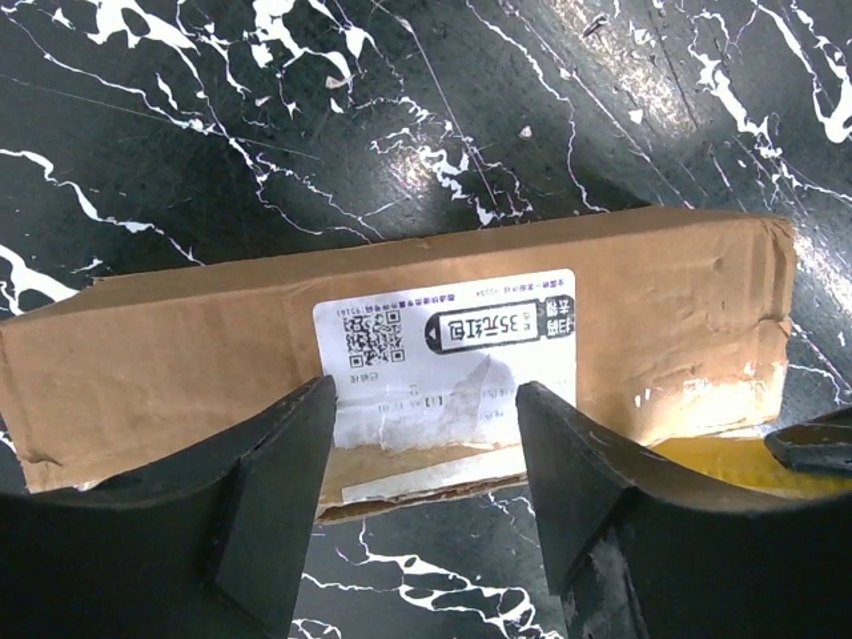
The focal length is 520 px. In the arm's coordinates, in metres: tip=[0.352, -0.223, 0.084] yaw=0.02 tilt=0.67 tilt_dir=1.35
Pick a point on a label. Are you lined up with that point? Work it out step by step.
Label: pixel (427, 365)
Going straight down, the gripper lands at: (421, 391)
Offset right in the picture ≈ 0.002 m
Offset up in the picture ≈ 0.007 m
Picture right, in the arm's axes = (cos(yaw), sin(yaw)) = (cos(0.02), sin(0.02)) = (1.000, 0.020)
Picture up, in the arm's axes = (-sin(yaw), cos(yaw)) = (-0.020, 1.000)
Move = offset right · picture right + offset up · picture up = 0.002 · (1.000, 0.020) + 0.007 · (-0.020, 1.000) = (0.002, 0.007) m
New position = tip + move = (0.352, -0.223) + (0.002, 0.007) = (0.354, -0.216) m
Distance to move = √(0.002² + 0.007²) = 0.007 m
Lined up (within 0.02 m)? 0.007 < 0.02, so yes
